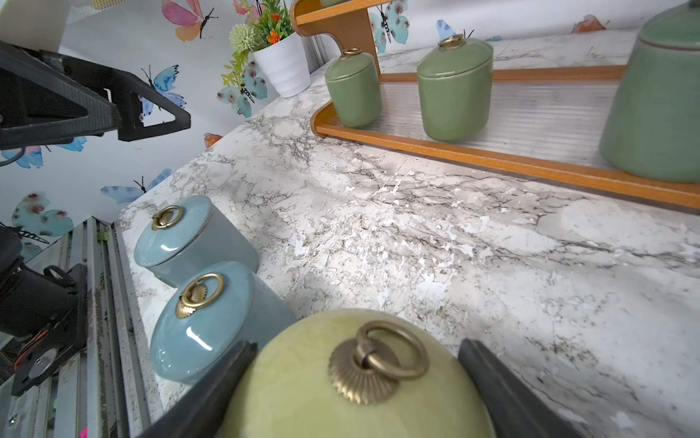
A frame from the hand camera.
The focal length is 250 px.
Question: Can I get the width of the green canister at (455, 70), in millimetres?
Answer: About 72 millimetres across.

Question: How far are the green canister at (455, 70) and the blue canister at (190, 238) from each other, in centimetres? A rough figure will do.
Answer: roughly 28 centimetres

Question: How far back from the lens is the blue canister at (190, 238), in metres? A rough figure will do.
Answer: Somewhere near 0.21 metres.

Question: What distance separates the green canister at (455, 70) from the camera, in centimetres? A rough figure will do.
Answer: I'd estimate 23 centimetres.

